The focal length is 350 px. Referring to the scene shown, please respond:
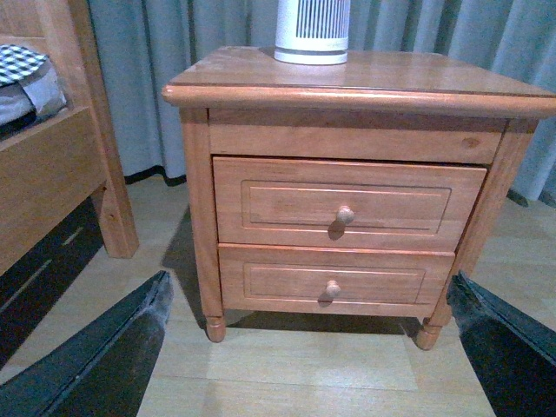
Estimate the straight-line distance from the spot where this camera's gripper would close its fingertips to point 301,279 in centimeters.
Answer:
45.8

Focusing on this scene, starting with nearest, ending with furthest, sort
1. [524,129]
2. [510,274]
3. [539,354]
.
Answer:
[539,354]
[524,129]
[510,274]

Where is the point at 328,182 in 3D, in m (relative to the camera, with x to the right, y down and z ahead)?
(0.067, -0.040, 0.457)

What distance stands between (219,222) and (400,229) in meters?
0.257

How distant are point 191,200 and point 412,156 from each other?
0.294 meters

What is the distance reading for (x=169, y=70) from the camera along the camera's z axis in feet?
3.073

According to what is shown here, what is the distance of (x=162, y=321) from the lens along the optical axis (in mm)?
96

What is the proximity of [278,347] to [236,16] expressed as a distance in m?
0.822

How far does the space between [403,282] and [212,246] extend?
0.302 meters

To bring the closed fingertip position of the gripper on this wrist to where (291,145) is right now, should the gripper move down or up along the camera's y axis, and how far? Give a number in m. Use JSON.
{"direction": "up", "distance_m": 0.105}

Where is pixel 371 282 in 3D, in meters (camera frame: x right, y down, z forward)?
(0.148, 0.110, 0.549)

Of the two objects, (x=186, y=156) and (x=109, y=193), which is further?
(x=109, y=193)

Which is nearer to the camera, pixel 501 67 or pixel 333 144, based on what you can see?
pixel 333 144

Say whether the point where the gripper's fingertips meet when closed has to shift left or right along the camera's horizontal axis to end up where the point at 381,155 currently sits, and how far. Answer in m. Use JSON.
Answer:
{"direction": "right", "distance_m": 0.121}

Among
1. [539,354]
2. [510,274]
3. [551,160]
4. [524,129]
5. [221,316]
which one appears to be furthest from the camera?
[551,160]

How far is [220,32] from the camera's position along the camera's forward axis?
919 mm

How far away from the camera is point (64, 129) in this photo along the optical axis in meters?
0.578

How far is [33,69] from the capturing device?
53.2cm

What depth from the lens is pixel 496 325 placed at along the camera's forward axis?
3.21 inches

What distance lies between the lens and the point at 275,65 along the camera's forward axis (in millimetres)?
524

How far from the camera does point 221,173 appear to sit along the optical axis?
45.5 centimetres

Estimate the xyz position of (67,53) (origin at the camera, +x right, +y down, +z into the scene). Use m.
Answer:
(-0.362, -0.275, 0.590)

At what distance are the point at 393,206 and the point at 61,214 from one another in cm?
54.3

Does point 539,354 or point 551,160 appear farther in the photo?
point 551,160

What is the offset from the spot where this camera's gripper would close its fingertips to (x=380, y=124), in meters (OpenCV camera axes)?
(0.114, -0.127, 0.309)

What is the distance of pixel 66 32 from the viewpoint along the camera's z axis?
570mm

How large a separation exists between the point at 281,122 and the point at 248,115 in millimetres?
41
